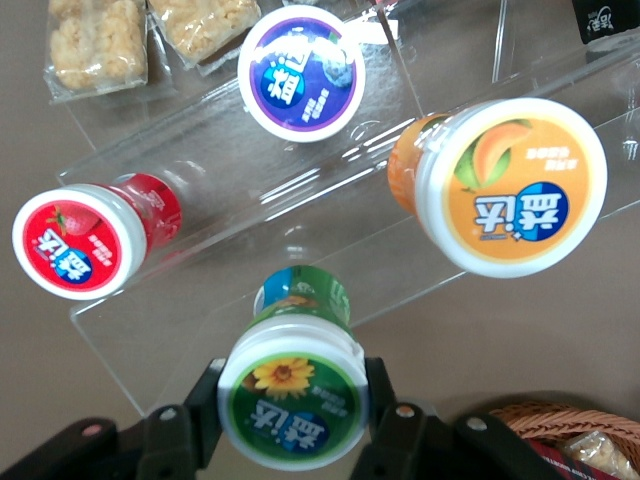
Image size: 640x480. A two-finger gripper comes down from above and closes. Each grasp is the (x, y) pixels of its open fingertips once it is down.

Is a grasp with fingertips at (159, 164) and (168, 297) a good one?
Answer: No

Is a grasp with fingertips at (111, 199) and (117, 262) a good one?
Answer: No

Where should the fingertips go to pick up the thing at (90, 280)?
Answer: [[67, 165], [143, 294]]

